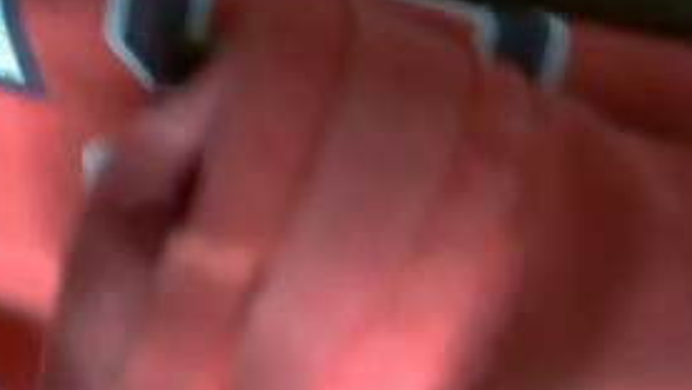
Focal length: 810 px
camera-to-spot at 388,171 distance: 89 mm
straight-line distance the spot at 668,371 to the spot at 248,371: 49 mm
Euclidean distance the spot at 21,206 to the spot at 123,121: 18 mm
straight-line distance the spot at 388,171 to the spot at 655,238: 31 mm
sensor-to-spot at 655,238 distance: 97 mm
